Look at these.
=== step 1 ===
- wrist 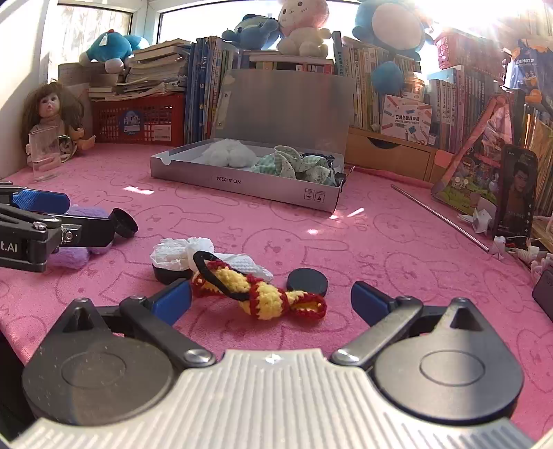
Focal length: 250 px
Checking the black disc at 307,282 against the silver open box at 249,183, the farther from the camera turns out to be the silver open box.
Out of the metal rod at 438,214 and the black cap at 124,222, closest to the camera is the black cap.
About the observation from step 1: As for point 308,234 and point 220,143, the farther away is point 220,143.
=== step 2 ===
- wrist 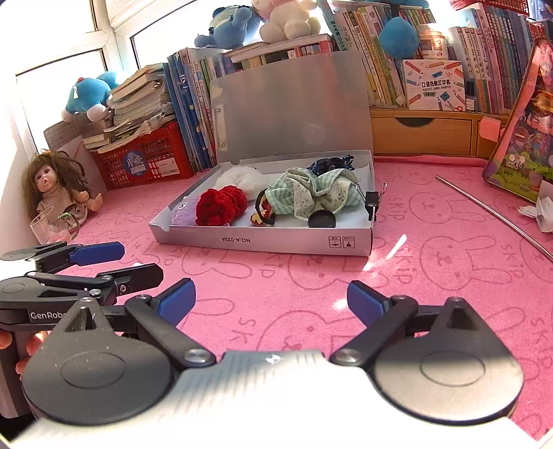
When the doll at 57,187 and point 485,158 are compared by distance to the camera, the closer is point 485,158.
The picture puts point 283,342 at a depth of 19.2 centimeters.
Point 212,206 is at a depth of 31.5 centimeters.
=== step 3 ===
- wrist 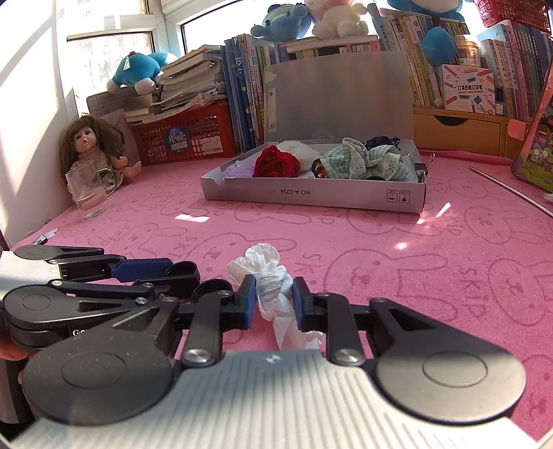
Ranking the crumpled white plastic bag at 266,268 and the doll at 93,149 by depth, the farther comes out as the doll.
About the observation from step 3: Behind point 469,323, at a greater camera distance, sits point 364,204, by 14.8 centimeters.
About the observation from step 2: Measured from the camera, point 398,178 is 37.5 centimeters away.
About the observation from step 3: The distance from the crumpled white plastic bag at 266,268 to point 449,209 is 23.5 centimeters.
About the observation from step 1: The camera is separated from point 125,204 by 29.9 centimeters.
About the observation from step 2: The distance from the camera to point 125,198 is 59.8 centimeters.
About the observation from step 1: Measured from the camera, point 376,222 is 32.3 centimeters away.
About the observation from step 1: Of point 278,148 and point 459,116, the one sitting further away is point 459,116.
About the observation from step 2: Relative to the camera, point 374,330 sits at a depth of 6.6 centimeters.
